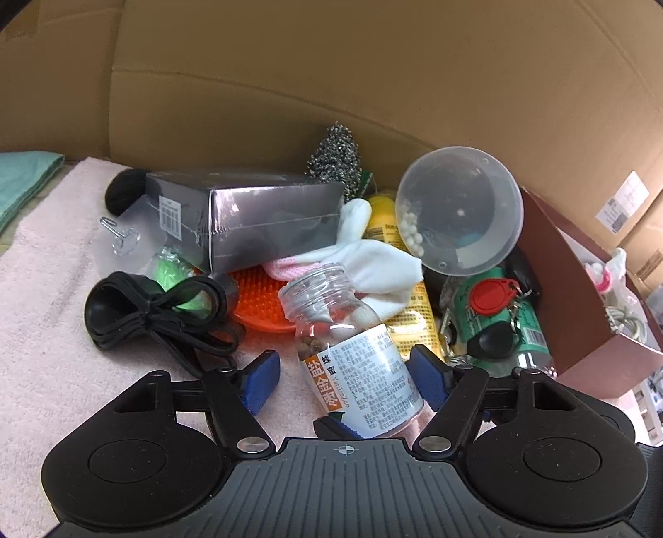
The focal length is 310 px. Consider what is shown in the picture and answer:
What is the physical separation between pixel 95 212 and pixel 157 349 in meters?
0.129

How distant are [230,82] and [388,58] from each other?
0.122 m

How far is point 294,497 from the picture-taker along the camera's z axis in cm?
4.6

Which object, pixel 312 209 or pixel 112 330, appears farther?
pixel 312 209

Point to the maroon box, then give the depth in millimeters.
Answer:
(580, 332), 167 millimeters

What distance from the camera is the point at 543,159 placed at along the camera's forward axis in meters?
0.246

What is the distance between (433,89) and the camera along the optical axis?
0.669ft

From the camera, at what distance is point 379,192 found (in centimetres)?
26.0

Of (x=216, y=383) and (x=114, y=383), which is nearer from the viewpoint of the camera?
(x=216, y=383)

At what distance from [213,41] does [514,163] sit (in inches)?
11.17

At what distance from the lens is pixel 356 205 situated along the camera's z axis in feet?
0.687

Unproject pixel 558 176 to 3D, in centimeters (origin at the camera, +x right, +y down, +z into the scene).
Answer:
(23.2, -11.2, 25.9)

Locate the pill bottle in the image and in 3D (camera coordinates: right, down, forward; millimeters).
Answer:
(356, 364), at (6, 37, 131)

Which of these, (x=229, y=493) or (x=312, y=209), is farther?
(x=312, y=209)

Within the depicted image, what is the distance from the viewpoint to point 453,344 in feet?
0.675

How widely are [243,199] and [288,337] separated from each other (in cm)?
8.3

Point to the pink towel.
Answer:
(49, 289)

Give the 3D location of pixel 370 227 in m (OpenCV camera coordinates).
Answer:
(0.020, -0.037, 0.215)

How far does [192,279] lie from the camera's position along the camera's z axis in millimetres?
122

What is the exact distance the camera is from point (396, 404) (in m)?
0.123
